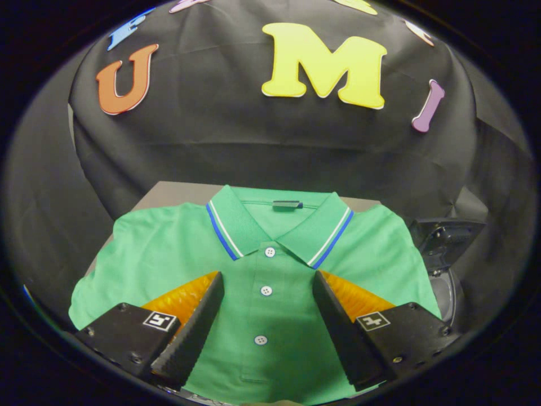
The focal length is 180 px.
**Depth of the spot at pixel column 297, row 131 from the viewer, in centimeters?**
Around 50.5 centimeters

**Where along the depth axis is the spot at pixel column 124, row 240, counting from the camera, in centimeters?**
Around 16.0 centimeters

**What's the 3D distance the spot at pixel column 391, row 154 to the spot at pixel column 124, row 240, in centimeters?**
Around 81.3 centimeters

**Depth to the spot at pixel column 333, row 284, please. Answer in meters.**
Around 0.119 meters

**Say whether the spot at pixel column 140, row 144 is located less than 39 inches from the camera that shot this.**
Yes

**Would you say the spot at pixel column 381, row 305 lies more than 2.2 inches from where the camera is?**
Yes

